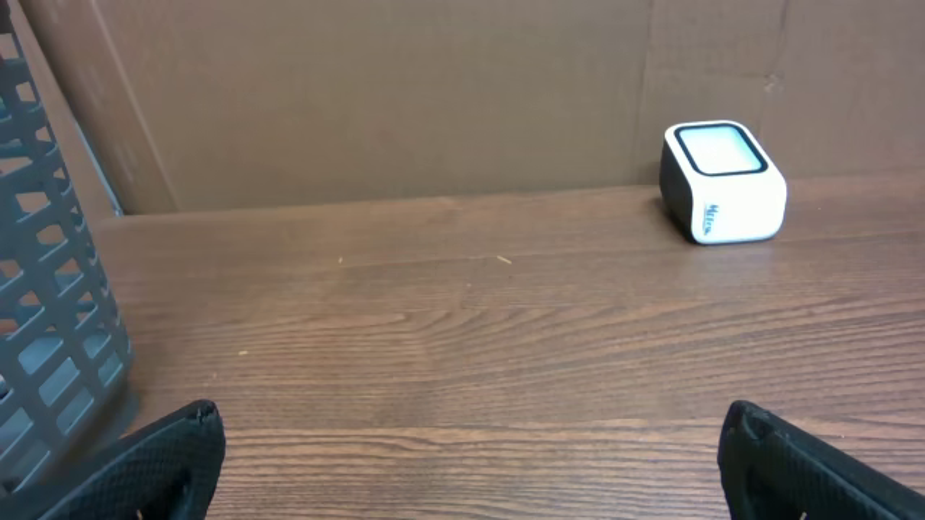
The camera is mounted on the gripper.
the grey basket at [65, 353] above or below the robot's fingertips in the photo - Above
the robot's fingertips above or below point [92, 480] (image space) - Above
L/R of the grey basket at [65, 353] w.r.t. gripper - Left
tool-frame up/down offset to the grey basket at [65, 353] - Down 8.6 centimetres
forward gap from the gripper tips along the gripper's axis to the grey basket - 13.6 centimetres
